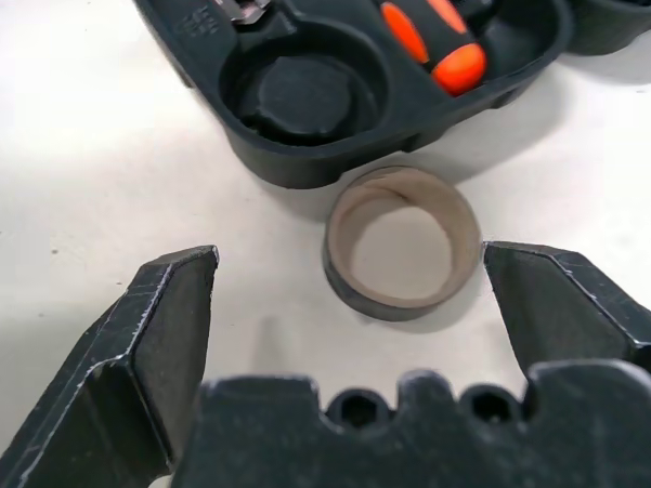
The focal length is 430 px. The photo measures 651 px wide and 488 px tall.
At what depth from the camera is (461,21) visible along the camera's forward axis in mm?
160

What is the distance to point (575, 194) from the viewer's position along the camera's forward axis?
0.16 metres

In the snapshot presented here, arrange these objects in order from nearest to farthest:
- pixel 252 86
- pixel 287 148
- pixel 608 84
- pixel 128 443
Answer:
pixel 128 443 → pixel 287 148 → pixel 252 86 → pixel 608 84

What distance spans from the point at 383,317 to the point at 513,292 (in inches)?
1.95

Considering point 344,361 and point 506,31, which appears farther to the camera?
point 506,31

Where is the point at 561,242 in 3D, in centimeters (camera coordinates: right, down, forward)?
(8.3, 0.0, 14.9)

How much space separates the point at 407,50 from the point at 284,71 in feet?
0.15

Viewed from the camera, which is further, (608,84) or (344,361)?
(608,84)

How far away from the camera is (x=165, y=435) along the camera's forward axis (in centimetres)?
6.5

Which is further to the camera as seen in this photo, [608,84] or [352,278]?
[608,84]

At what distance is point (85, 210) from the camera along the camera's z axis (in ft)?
0.47

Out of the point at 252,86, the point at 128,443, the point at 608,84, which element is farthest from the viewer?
the point at 608,84

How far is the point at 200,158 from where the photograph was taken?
151 millimetres

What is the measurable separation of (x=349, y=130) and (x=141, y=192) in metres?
0.07

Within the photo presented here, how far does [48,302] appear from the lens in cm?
13.1

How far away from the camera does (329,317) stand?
5.32 inches

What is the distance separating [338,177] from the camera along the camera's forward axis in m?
0.15

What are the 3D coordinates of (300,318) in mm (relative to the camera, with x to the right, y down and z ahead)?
(-8, 23, 134)

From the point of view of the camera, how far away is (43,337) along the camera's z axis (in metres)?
0.13

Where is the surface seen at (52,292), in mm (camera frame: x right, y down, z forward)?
(-86, 15, 132)

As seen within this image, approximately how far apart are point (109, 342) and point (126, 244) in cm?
8.7

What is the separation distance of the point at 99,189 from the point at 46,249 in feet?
0.08
